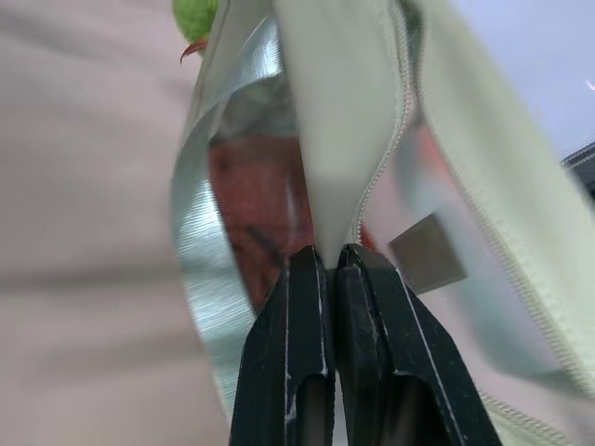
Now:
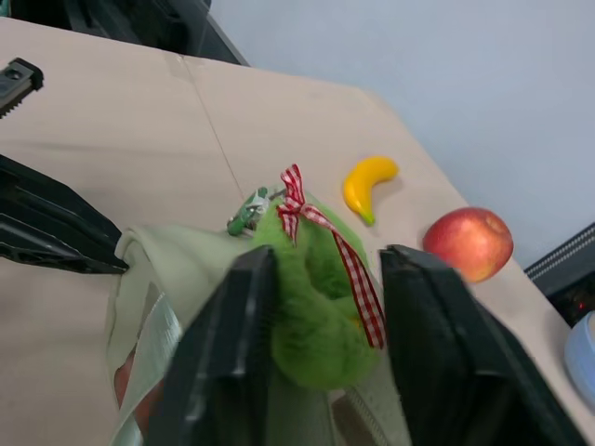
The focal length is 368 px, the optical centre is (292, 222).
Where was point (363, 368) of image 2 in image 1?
moved
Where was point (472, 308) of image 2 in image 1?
on the gripper
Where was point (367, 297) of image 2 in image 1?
on the gripper
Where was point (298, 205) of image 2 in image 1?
moved
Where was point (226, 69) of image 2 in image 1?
out of view
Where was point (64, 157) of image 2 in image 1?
out of view
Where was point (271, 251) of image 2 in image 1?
on the gripper
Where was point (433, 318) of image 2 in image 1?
on the gripper
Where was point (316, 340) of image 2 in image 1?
moved
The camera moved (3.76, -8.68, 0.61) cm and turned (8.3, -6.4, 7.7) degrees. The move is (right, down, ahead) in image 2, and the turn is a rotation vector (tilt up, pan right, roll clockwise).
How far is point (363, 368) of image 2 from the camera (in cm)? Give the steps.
In image 1: it moved, so can't triangulate
Depth by eye ≈ 9.9 cm
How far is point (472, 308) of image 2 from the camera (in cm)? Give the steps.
In image 1: it moves with the camera, so can't triangulate
Depth by eye ≈ 6.7 cm
